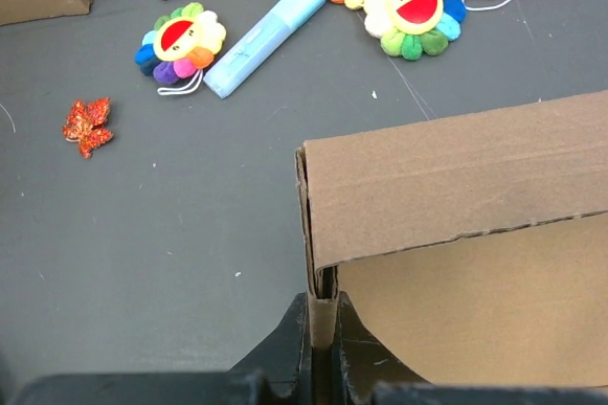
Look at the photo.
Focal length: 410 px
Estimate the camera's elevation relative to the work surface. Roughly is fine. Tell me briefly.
It's 0.26 m up.
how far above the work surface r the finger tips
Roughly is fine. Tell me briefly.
I'd estimate 0.11 m.
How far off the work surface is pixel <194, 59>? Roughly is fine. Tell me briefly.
It's 0.02 m up.
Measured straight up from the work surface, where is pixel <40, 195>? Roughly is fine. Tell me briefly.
Its height is 0.00 m.
